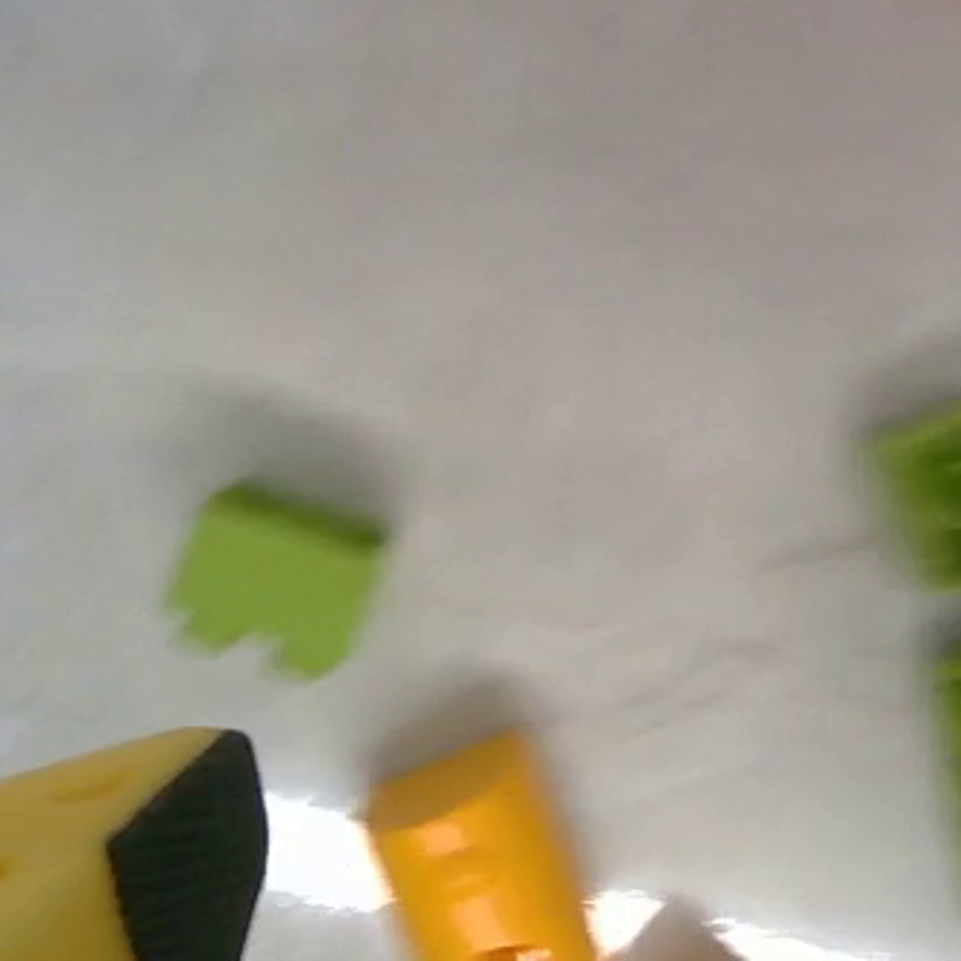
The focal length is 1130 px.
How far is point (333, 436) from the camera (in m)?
0.215
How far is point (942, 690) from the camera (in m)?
0.227
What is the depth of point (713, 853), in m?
0.227
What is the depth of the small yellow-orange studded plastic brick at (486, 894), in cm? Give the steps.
Real span ≈ 3.2 cm
Endpoints: (401, 930), (576, 858)
Span in the image = √((576 − 401)² + (930 − 858)²) = 189 px
Depth = focal length × real span ÷ span in the image = 1130 × 3.2 ÷ 189 = 19.1 cm
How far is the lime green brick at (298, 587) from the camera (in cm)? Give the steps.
Real span ≈ 3.0 cm
Endpoints: (185, 552), (362, 608)
Span in the image = √((362 − 185)² + (608 − 552)²) = 186 px
Depth = focal length × real span ÷ span in the image = 1130 × 3.0 ÷ 186 = 18.2 cm
